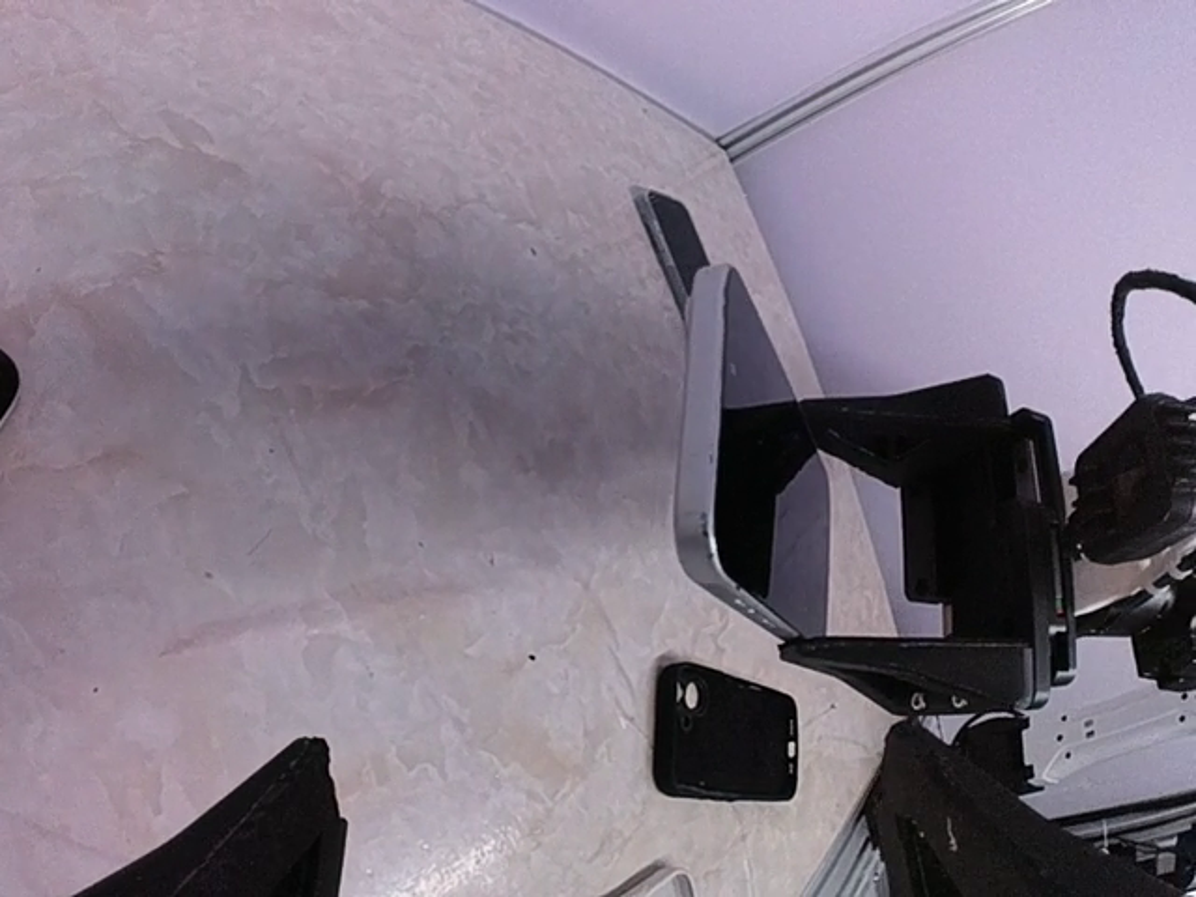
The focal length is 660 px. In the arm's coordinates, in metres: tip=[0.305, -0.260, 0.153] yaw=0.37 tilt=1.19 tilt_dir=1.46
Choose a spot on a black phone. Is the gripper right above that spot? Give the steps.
Black phone: pixel (724, 746)
Going straight down, the gripper lands at: (268, 760)
Error right in the image: about 0.265 m
Error up in the image: about 0.020 m
Image right, in the arm's axes = (cos(yaw), sin(yaw)) = (cos(0.37), sin(0.37)) = (0.932, 0.362)
Image up, in the arm's axes = (-sin(yaw), cos(yaw)) = (-0.362, 0.932)
Move = error right * image right + error up * image up = 0.265 * (0.932, 0.362) + 0.020 * (-0.362, 0.932) = (0.240, 0.115) m
Target = tip + move = (0.305, -0.260) + (0.240, 0.115) = (0.545, -0.145) m
Distance to move = sqrt(0.240^2 + 0.115^2) = 0.266 m
Lined up (within 0.02 m)? 0.266 >= 0.02, so no
